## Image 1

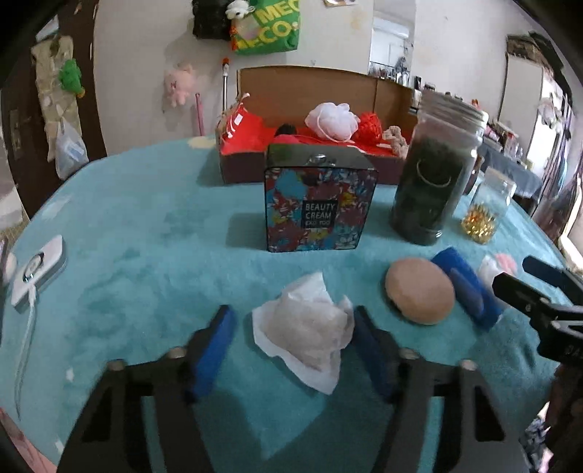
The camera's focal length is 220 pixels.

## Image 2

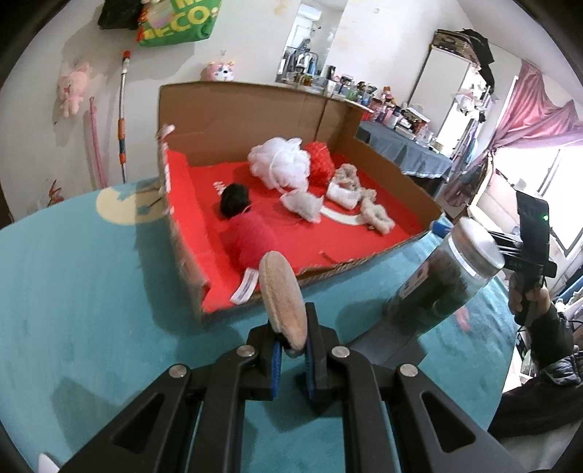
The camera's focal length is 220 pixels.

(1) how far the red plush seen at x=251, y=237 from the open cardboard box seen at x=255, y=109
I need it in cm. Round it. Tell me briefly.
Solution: Somewhere around 22 cm.
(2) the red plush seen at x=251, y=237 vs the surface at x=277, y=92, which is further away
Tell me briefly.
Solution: The surface at x=277, y=92 is more distant.
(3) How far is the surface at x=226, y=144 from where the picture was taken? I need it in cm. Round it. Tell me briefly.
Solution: Around 31 cm.
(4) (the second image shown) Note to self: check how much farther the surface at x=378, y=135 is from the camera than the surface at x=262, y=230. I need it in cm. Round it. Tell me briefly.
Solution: Something like 57 cm.
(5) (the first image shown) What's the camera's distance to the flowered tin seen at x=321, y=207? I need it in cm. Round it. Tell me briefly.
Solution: About 13 cm.
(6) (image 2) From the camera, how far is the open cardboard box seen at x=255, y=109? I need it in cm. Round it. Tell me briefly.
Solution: Roughly 29 cm.
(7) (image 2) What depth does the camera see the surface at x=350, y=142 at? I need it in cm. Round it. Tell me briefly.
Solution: It's roughly 40 cm from the lens.
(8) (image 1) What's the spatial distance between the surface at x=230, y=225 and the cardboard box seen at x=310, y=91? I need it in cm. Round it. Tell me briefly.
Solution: About 36 cm, straight-line.
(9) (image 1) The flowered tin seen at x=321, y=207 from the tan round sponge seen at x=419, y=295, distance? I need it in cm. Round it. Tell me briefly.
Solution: Roughly 8 cm.
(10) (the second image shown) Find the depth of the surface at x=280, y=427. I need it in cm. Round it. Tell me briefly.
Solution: 12 cm from the camera.
